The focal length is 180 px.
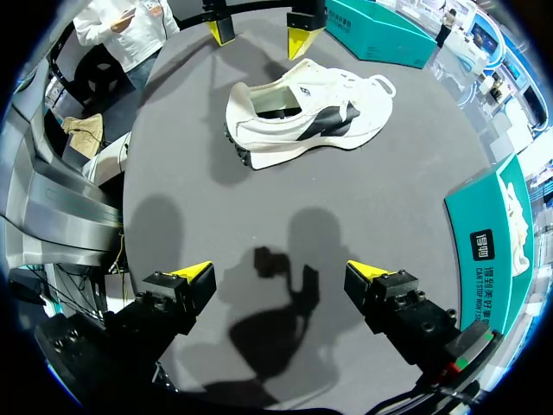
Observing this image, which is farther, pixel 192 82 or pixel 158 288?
pixel 192 82

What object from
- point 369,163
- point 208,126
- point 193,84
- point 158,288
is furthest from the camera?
point 193,84

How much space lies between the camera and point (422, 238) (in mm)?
235

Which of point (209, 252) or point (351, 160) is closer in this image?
point (209, 252)

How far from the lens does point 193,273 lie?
8.4 cm

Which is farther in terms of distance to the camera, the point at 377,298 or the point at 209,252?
the point at 209,252

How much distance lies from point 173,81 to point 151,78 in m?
0.140

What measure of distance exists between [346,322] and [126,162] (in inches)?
20.18

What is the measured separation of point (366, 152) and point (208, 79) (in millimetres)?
382

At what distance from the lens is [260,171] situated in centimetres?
27.4

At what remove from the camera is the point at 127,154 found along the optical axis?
0.299m

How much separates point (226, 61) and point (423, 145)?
509 millimetres

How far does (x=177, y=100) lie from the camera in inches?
12.97

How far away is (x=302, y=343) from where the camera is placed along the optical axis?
0.202m

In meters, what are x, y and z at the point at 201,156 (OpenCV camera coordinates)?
(-0.133, -0.072, 0.285)

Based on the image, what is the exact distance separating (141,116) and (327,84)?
43.7 cm

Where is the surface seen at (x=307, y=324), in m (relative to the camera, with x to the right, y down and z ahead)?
(0.037, 0.175, 0.211)

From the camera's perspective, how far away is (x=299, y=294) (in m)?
0.224

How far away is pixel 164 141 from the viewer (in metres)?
0.299

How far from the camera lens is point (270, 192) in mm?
265

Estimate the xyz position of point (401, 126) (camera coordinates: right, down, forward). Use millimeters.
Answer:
(247, -149, 294)

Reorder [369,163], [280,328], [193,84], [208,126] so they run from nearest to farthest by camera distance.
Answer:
[280,328]
[369,163]
[208,126]
[193,84]

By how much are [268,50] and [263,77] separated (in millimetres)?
139
